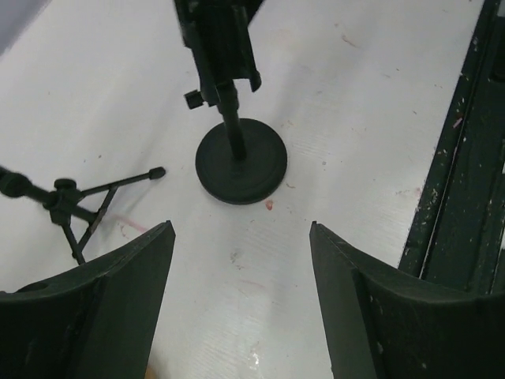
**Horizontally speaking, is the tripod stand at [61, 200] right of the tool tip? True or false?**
False.

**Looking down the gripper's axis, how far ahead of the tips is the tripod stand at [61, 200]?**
Roughly 0.117m.

